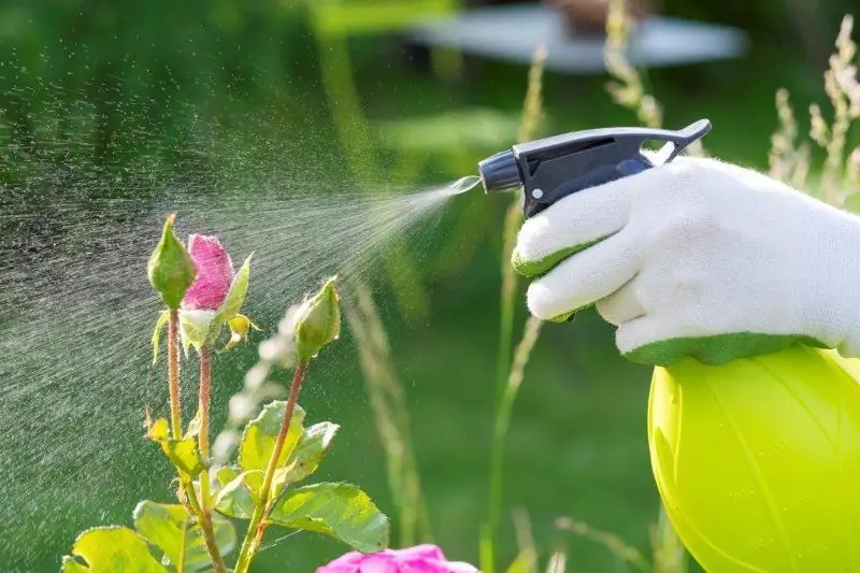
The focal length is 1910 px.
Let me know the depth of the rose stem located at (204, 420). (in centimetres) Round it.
Approximately 71 cm
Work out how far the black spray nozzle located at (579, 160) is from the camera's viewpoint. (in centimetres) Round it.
Approximately 80 cm
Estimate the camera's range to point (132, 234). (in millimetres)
Approximately 1065 mm
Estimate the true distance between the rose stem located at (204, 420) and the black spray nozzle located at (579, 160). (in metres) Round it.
Approximately 0.20 m
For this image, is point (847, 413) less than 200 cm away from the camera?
Yes
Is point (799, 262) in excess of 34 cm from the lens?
Yes
